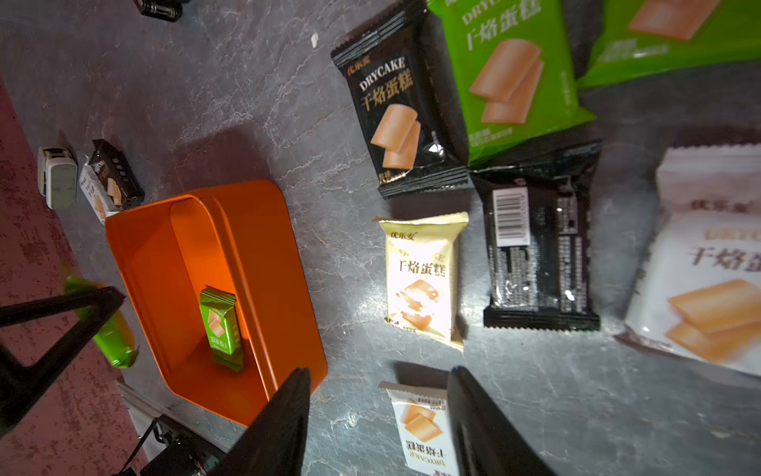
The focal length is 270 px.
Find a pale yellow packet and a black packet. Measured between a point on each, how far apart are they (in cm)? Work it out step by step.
Pale yellow packet: at (421, 250), depth: about 15.7 cm
Black packet: at (535, 194), depth: about 12.4 cm
Gap in the image plane: about 5.4 cm
Depth gap = 15.7 - 12.4 = 3.3 cm
Distance = sqrt(gap in the image plane^2 + depth gap^2) = sqrt(5.4^2 + 3.3^2) = 6.3 cm
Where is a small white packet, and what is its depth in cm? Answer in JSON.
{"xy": [421, 405], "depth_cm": 18.9}
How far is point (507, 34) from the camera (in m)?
0.113
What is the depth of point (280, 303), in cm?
20.5
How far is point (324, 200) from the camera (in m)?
0.200
